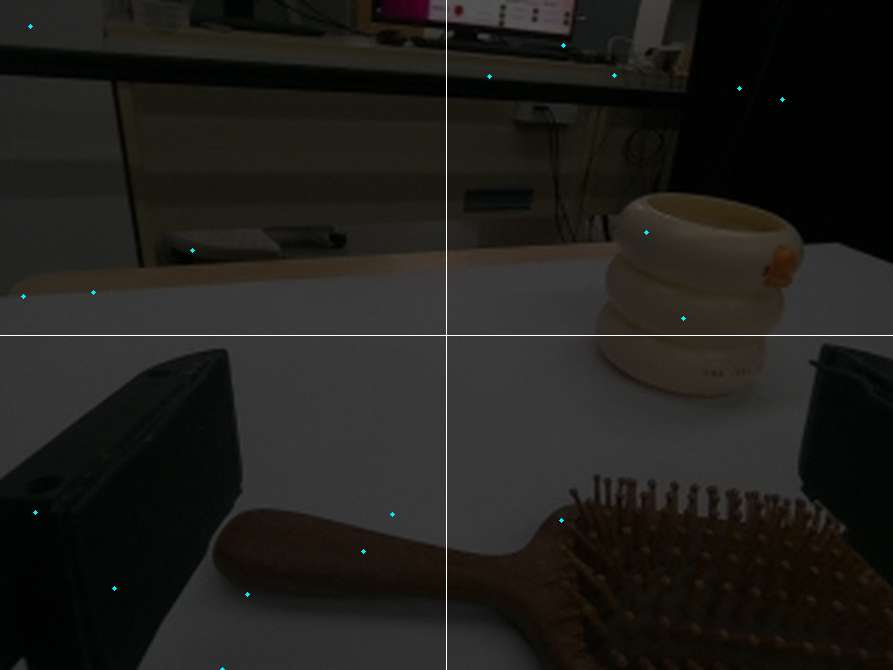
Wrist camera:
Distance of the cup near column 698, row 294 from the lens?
327 millimeters
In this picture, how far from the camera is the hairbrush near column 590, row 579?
193 millimeters
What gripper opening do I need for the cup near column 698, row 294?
98 millimeters
